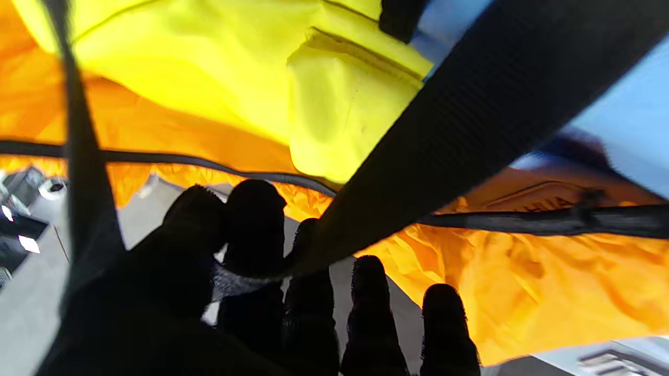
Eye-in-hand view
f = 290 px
Operator: What's the camera depth reading for the spot at (29, 272)? Measure in centimetres. Round it. Reply in plain English.
Robot: Roughly 73 centimeters.
